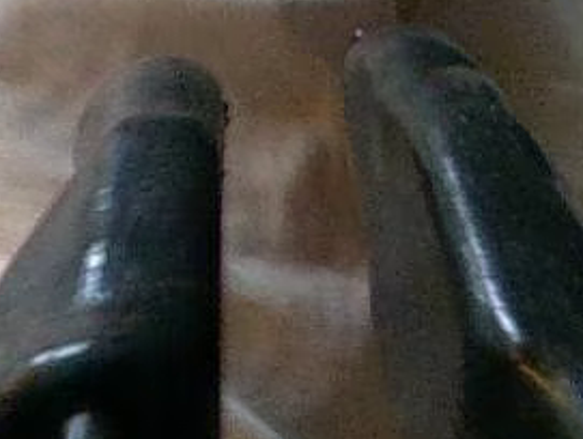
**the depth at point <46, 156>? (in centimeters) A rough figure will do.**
16 centimeters

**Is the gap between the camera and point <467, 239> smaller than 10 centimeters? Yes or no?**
yes

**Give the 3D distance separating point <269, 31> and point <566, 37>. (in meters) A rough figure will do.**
0.19 meters

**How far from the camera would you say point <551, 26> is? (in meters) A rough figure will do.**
0.34 meters

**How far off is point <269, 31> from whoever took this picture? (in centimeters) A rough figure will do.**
19 centimeters

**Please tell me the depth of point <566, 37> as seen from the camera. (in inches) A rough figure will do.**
13 inches

